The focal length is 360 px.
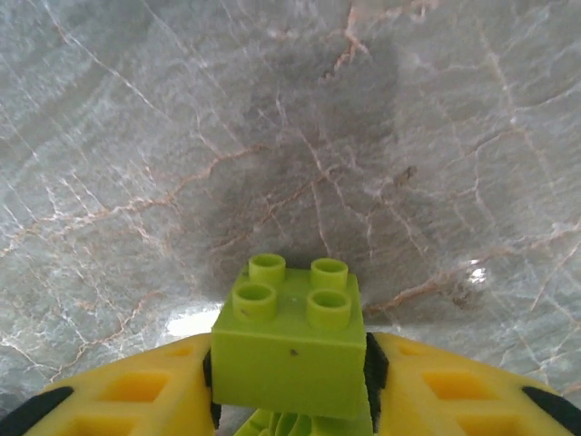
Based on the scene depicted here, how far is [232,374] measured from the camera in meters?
0.075

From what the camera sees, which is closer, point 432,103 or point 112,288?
point 432,103

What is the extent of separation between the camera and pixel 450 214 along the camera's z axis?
0.091 metres

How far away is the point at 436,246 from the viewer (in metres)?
0.094

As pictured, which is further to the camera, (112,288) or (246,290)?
(112,288)

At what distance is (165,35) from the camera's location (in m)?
0.084

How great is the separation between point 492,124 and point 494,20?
2.2cm

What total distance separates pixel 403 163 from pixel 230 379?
6.4cm

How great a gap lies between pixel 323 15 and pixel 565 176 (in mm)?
69

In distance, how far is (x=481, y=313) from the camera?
0.099 meters

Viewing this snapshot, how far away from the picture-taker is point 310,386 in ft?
0.243

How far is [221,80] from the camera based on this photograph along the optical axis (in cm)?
8.6

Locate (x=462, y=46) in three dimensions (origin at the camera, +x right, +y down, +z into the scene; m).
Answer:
(0.038, -0.038, 0.079)

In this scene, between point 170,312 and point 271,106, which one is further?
point 170,312

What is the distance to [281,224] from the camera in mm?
96

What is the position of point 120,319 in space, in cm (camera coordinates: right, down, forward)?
(-5.5, 3.3, 11.2)

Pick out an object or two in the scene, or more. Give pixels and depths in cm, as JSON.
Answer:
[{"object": "yellow-green brick", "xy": [290, 341], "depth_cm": 7.2}]
